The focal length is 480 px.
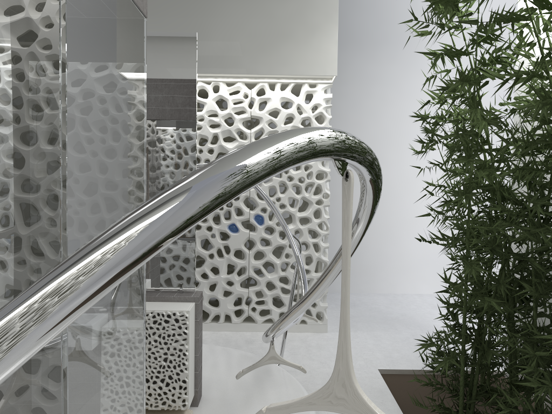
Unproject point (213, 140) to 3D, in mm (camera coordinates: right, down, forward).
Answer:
(-917, -980, 7037)

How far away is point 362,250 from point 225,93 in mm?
3850

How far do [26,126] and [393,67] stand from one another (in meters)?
7.67

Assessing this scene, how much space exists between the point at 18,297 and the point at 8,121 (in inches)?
37.1

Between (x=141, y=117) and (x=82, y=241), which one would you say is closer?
(x=82, y=241)

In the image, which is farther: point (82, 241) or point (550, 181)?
point (550, 181)

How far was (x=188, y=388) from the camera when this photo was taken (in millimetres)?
3396

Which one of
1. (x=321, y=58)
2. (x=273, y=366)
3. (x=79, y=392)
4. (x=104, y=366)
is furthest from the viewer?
(x=321, y=58)

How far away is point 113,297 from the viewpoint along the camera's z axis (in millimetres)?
1659

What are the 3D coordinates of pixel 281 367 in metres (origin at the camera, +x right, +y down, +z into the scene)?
(0.05, 1.50, 4.46)

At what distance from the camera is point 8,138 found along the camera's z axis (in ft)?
4.15

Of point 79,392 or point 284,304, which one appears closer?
point 79,392

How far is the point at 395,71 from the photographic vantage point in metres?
8.13

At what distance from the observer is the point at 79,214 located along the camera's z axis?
1.36 metres

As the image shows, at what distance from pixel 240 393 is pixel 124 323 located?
2380 mm

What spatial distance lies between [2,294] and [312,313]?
5000mm

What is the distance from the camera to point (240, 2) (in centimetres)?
544

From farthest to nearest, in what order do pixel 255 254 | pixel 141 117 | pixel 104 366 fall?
pixel 255 254
pixel 141 117
pixel 104 366

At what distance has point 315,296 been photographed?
2197 mm

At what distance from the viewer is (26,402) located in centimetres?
130

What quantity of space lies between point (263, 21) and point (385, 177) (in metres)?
3.77

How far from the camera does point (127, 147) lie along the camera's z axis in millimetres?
1792

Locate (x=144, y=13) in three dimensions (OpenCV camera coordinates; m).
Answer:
(-0.55, -0.80, 1.98)
